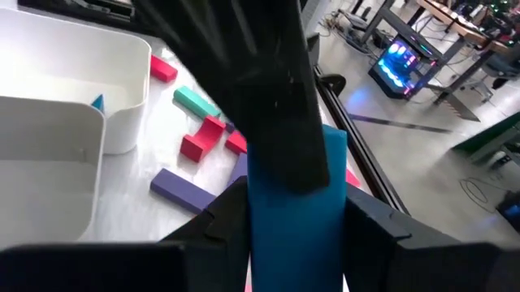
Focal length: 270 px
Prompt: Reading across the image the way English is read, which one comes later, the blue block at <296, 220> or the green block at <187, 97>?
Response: the blue block

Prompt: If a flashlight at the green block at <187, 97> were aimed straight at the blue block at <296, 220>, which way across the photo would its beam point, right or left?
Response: right

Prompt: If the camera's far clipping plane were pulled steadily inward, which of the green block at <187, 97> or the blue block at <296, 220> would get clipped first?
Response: the green block

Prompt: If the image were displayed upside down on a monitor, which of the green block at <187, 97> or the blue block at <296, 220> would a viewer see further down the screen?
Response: the green block

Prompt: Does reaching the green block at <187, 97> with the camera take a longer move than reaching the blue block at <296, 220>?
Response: yes

